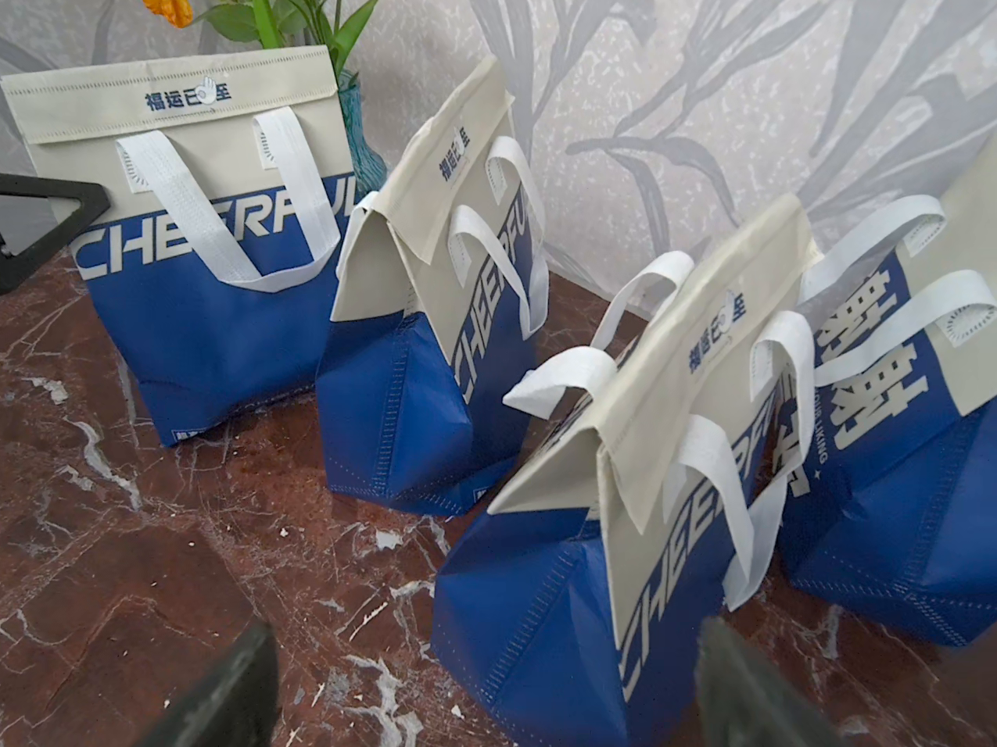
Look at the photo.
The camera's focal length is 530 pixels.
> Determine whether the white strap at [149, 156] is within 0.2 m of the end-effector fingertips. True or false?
false
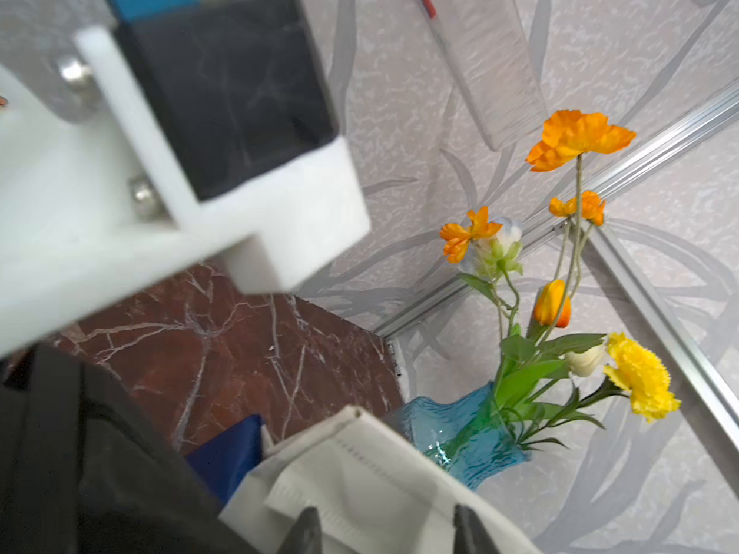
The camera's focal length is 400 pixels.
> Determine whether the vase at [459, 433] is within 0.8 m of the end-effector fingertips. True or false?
true
